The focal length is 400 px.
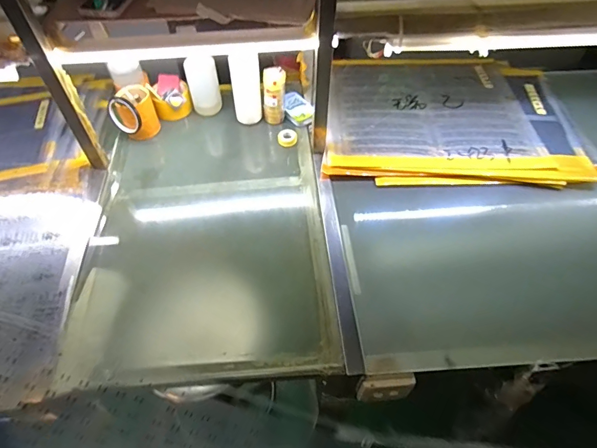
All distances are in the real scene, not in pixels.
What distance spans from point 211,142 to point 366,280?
52.2cm

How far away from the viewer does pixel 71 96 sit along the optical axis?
0.757 meters

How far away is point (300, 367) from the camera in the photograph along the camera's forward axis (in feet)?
2.182

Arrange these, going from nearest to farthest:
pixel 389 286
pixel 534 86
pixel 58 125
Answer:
pixel 389 286, pixel 58 125, pixel 534 86

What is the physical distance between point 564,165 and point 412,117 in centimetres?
34.6

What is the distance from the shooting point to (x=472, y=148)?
937mm

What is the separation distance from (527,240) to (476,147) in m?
0.274

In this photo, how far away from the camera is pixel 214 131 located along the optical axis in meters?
1.005

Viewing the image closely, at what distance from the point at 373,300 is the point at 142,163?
0.630 m

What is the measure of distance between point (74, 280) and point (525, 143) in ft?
3.308

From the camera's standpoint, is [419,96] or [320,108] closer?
[320,108]

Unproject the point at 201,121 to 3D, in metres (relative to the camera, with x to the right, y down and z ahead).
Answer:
(-0.258, -0.273, 1.040)

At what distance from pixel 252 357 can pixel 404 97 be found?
750 millimetres

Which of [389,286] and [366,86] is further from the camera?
[366,86]

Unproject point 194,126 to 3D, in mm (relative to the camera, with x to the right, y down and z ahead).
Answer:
(-279, -262, 1044)

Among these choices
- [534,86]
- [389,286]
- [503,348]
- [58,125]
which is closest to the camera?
[503,348]

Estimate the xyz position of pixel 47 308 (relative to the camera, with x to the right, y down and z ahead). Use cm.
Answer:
(-43.9, 14.7, 69.1)

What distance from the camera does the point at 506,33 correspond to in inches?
28.93

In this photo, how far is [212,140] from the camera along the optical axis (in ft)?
3.333

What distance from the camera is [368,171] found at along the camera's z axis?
904mm

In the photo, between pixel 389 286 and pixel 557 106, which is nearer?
pixel 389 286

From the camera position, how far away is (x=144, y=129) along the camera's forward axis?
36.64 inches

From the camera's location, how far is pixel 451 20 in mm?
707
